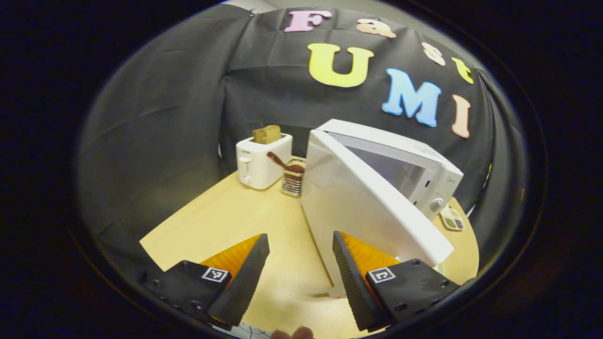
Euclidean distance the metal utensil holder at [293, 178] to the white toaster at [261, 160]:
5 in
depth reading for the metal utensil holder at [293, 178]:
20 in
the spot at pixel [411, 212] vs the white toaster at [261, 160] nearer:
the spot at pixel [411, 212]
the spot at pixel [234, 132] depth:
35 in
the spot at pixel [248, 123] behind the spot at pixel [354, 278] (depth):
30 in
